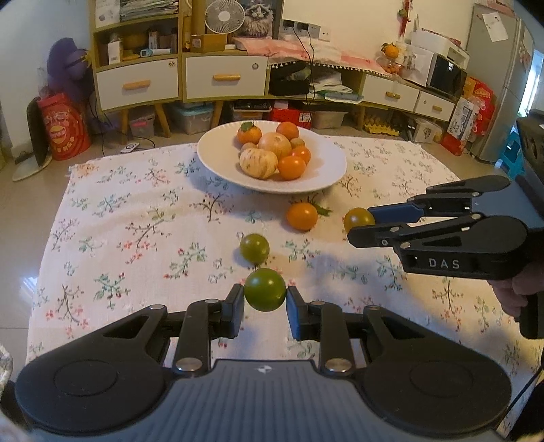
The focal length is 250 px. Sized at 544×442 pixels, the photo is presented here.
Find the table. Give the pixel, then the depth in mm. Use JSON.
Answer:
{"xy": [112, 218], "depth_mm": 265}

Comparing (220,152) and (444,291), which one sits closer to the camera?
(444,291)

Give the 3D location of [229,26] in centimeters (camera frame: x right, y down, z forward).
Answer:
(-15.8, -93.4, 85.9)

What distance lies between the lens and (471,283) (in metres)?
0.244

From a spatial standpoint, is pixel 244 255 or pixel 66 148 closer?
pixel 244 255

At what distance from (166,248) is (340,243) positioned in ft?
0.628

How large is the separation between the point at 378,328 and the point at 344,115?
1.604 meters

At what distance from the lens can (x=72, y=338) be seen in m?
0.161

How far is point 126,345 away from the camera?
0.063 metres

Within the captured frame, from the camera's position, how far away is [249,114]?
44.73 inches

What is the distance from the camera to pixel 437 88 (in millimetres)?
1171

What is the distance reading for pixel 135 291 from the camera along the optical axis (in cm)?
20.9

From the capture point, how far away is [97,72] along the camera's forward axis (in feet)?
2.349

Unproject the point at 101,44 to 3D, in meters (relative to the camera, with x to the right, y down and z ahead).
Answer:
(-0.686, -0.795, 0.668)

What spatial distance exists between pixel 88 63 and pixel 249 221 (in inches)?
43.17

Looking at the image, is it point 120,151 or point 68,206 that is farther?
point 120,151

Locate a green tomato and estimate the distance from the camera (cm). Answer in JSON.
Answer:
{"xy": [264, 290], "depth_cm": 14.4}

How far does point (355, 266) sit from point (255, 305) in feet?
0.503

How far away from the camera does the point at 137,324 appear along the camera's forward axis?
8.4 cm
